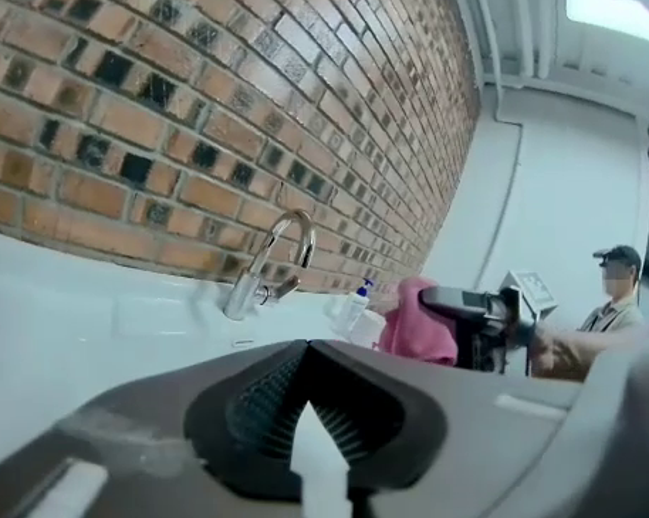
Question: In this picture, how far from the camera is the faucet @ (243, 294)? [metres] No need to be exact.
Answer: That's 0.40 metres.

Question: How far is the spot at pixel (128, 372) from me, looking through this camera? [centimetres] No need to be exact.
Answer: Its depth is about 20 centimetres.

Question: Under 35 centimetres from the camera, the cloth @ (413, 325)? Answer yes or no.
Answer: Yes

